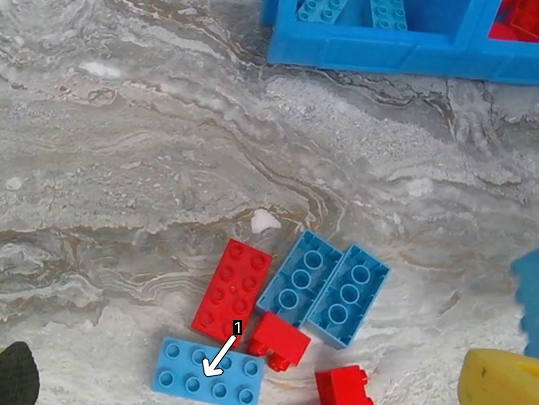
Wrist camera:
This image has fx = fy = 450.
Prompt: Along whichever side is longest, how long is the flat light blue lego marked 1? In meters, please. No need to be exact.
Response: I'd put the flat light blue lego marked 1 at 0.06m.

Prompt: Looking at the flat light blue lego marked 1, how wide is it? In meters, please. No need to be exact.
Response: 0.03m wide.

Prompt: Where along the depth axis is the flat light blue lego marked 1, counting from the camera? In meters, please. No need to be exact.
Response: About 0.27m from the camera.

